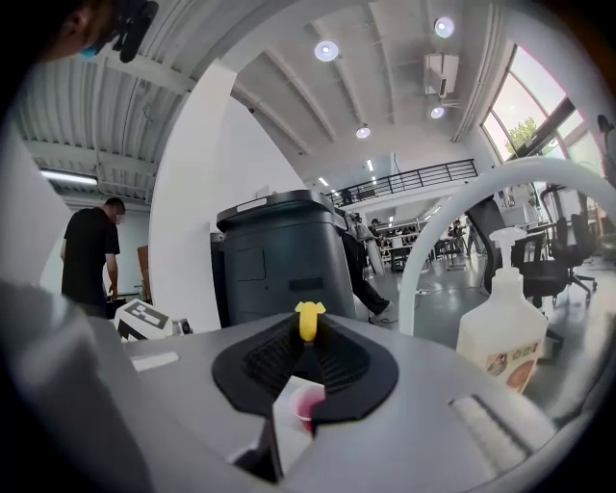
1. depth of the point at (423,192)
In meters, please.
Roughly 4.34 meters.
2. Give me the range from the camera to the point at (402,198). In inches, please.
Depth: 182 inches.
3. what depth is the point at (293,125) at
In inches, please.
Roughly 168 inches from the viewpoint.
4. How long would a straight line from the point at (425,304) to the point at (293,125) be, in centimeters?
593 centimeters
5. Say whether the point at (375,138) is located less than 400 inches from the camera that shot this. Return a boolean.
True
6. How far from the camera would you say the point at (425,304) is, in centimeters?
Roughly 150 centimeters.
